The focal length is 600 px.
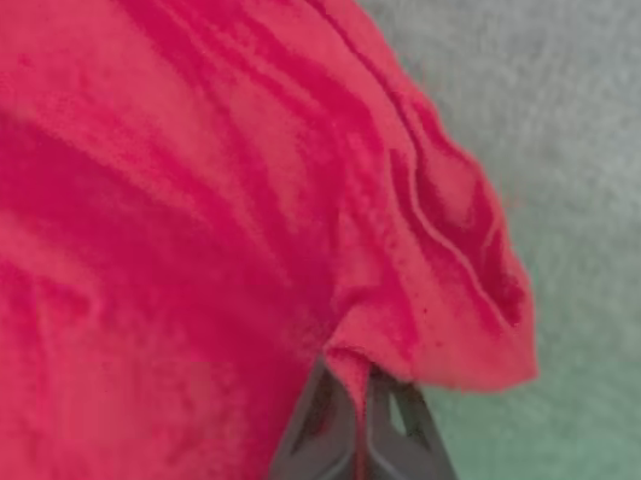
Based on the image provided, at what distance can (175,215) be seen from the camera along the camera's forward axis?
118 mm

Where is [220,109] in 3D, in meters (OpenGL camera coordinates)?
(-0.020, 0.027, -0.123)

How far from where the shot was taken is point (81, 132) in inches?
4.85

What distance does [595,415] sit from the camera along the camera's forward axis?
0.418 ft

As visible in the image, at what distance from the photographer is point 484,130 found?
13.4 cm

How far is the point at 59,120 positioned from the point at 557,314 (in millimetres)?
113

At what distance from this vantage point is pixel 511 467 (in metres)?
0.127

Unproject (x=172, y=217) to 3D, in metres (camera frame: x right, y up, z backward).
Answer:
(-0.029, 0.004, -0.118)

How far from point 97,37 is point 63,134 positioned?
0.071ft

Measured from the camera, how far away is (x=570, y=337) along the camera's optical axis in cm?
12.9

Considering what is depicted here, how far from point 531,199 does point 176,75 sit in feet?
0.265

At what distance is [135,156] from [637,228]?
10.9cm

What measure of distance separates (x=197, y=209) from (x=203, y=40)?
3.6cm

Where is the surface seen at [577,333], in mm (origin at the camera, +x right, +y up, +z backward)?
(56, -21, -129)

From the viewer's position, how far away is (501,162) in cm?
13.3

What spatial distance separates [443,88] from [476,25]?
1.7cm

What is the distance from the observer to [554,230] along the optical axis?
131 mm

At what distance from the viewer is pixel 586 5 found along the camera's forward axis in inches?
5.38
